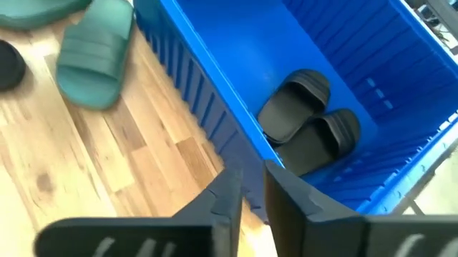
whats the distance to the black slide seen at [298, 102] from the gripper fingers
A: 0.779 m
B: 0.233 m
C: 0.426 m
D: 0.127 m

C

How much further along its pointing direction must the tool tip go to reach the level of the sage green slide seen at [91, 60]?
A: 0.303 m
B: 0.138 m
C: 0.666 m

A

As viewed from the wrist camera, by how much is the sage green slide seen at [91, 60] above or below the gripper's line?
A: 0.029 m down
B: 0.029 m up

B

Which way should I jog the tool to line it up with the sage green slide seen at [91, 60], left or right?
A: left
B: right

A

